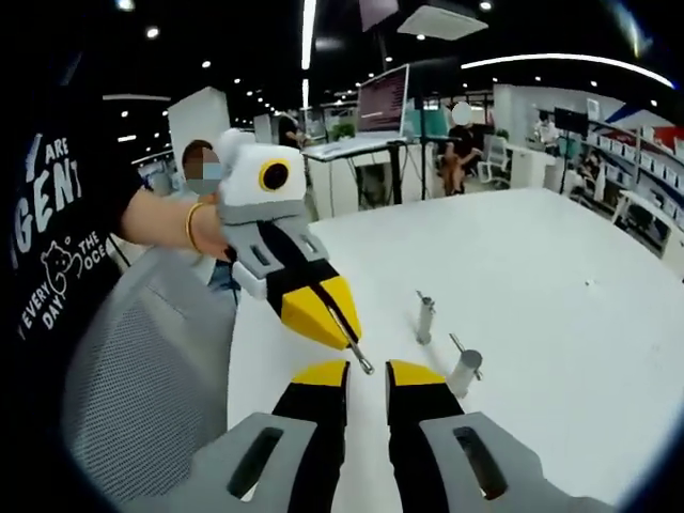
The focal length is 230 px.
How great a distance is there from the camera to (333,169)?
6.195 feet

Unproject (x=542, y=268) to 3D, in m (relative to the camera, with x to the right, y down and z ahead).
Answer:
(0.337, 0.016, 0.310)

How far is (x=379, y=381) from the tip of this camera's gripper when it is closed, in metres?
0.11

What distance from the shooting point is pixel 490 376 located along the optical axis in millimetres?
185

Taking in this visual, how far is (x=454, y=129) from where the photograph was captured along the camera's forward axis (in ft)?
6.24

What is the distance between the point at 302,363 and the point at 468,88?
648.3cm

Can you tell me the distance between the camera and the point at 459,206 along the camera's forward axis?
566mm

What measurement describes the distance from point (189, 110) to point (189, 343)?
444.7cm

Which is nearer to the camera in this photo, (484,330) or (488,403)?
(488,403)

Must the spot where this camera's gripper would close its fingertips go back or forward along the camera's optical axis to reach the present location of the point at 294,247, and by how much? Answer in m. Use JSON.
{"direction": "forward", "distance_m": 0.052}

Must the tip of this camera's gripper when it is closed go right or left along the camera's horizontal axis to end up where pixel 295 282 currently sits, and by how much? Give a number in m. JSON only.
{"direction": "left", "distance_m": 0.044}

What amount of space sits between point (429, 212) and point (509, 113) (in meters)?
5.49

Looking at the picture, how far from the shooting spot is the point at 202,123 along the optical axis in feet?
9.29

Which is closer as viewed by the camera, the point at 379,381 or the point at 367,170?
the point at 379,381

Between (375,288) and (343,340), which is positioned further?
(375,288)

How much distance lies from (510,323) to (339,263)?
291mm

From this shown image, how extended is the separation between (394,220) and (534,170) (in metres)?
3.36

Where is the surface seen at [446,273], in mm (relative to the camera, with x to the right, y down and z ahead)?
(142, 20, 341)

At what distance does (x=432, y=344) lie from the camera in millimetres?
237

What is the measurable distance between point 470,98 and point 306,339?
6504 millimetres

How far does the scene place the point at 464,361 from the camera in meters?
0.15

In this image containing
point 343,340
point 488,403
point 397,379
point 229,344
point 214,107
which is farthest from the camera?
point 214,107

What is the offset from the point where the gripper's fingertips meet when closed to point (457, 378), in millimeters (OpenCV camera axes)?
(80, 37, 32)

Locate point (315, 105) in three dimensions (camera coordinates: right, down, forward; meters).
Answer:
(-0.955, -3.600, 4.308)

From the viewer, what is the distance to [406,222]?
50.8 centimetres

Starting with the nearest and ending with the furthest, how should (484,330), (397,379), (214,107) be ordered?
(397,379) < (484,330) < (214,107)

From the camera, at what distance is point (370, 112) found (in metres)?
0.69
